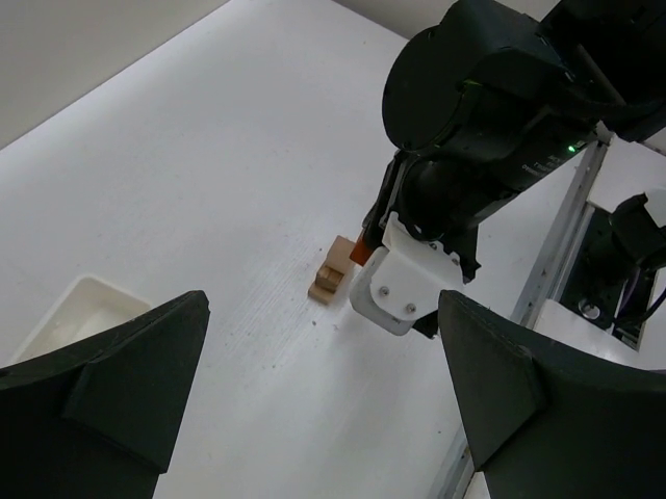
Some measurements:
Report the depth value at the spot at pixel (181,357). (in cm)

~12.4 centimetres

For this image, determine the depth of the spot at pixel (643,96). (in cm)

~18.7 centimetres

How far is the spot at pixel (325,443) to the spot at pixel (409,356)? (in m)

~0.141 metres

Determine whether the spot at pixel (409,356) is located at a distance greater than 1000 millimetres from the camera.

No

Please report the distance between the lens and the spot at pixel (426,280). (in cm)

~24.2 centimetres

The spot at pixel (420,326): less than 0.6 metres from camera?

Yes

